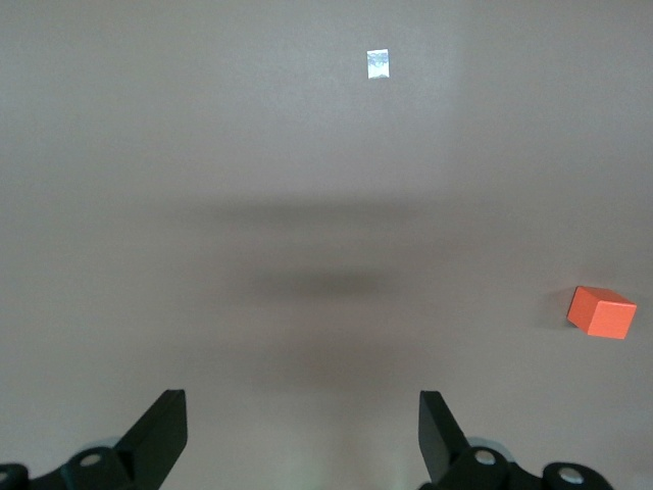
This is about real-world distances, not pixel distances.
Between point column 399, row 342 and point column 608, row 458, the distance is 39.7 cm.
The Euclidean distance from point column 187, row 81 to point column 513, row 256 measures 46.2 cm.
In camera coordinates, point column 187, row 81 has a depth of 45.9 cm.
The depth of point column 608, row 458 is 61.5 cm.
